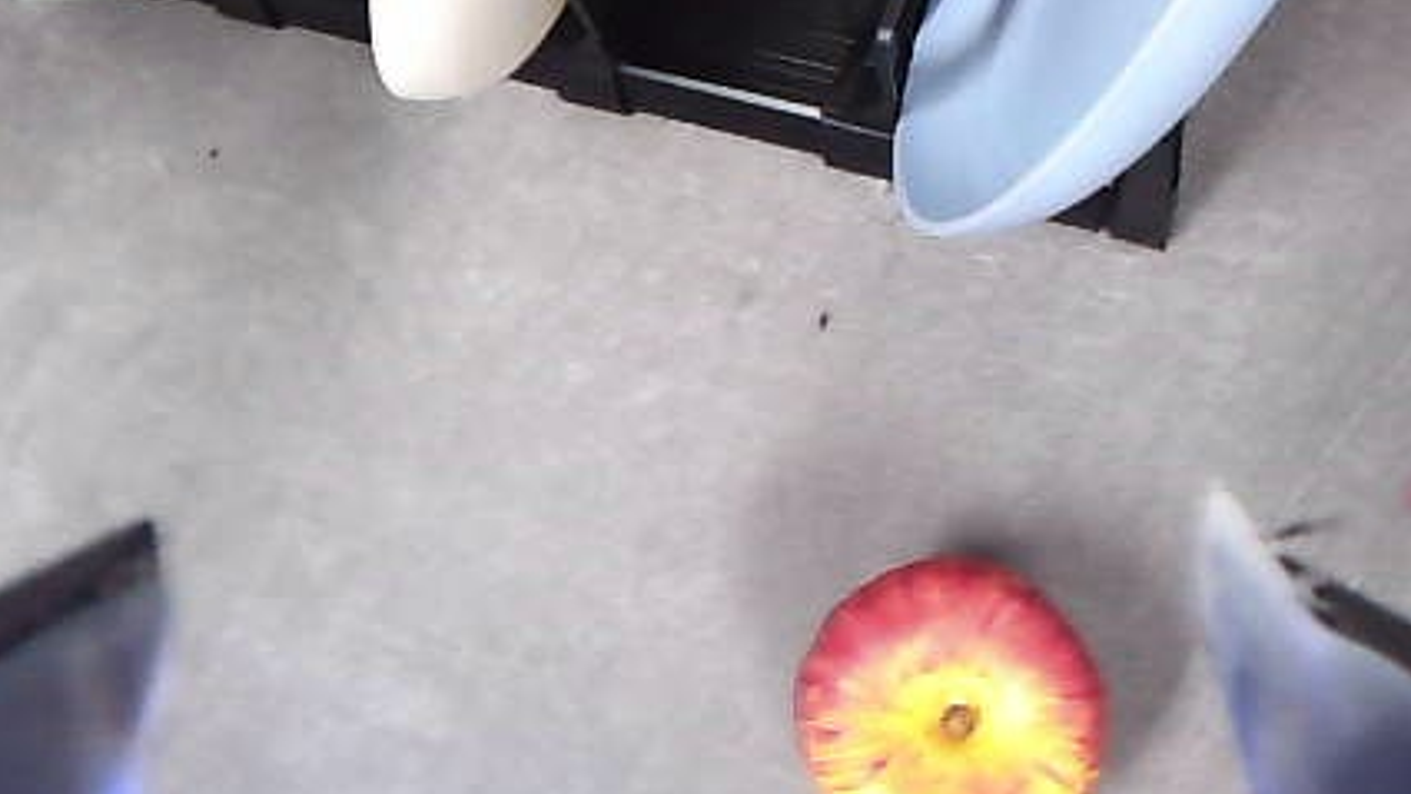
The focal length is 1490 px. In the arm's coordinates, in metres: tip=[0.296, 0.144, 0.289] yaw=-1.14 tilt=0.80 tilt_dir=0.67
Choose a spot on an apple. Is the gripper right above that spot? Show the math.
Apple: at (951, 692)
Going straight down, the gripper lands at: (942, 785)
Offset right in the picture ≈ 0.008 m
Offset up in the picture ≈ 0.015 m
Picture right, in the arm's axes = (cos(yaw), sin(yaw)) = (cos(-1.14), sin(-1.14)) = (0.418, -0.909)
Picture up, in the arm's axes = (-sin(yaw), cos(yaw)) = (0.909, 0.418)
Move = offset right · picture right + offset up · picture up = 0.008 · (0.418, -0.909) + 0.015 · (0.909, 0.418) = (0.017, -0.001) m
Target = tip + move = (0.296, 0.144) + (0.017, -0.001) = (0.313, 0.143) m
Distance to move = √(0.017² + (-0.001)²) = 0.017 m
Lined up (within 0.02 m)? 0.017 < 0.02, so yes
